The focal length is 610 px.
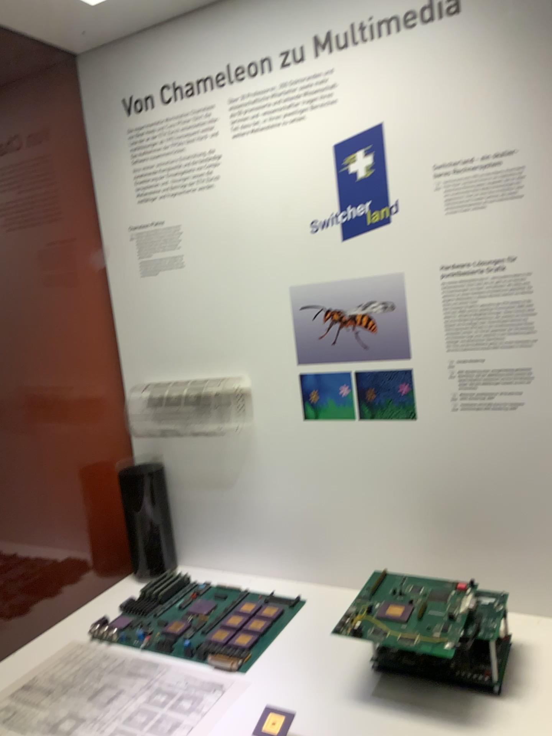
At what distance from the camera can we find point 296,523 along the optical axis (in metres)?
1.07

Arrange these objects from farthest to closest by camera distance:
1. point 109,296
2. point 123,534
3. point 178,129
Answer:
point 123,534, point 109,296, point 178,129

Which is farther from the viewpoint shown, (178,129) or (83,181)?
(83,181)

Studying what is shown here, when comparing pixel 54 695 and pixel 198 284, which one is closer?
pixel 54 695

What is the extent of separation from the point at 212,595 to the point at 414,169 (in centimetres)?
85

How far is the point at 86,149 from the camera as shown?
1295mm

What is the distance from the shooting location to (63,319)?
4.63ft

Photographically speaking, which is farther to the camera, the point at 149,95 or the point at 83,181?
the point at 83,181

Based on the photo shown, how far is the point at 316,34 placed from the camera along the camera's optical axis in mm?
801

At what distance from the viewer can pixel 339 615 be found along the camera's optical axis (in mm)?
1029

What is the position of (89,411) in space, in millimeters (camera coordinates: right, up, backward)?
(-429, -118, -1409)

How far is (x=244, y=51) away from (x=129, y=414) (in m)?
0.76

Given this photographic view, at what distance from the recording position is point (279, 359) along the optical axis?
954mm

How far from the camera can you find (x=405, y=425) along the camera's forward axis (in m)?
0.76

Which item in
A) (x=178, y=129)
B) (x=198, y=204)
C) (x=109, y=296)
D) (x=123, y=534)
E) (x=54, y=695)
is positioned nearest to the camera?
(x=54, y=695)

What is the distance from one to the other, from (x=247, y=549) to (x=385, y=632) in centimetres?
40

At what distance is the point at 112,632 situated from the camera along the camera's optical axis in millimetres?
1061

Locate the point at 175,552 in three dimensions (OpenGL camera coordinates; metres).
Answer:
(-0.22, -0.42, -1.34)

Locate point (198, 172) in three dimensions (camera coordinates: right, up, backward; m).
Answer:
(-0.14, 0.34, -1.11)

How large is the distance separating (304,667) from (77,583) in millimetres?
806

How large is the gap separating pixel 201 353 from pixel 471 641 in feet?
2.13

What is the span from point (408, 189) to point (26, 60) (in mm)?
1045

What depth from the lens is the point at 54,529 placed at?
1536 millimetres
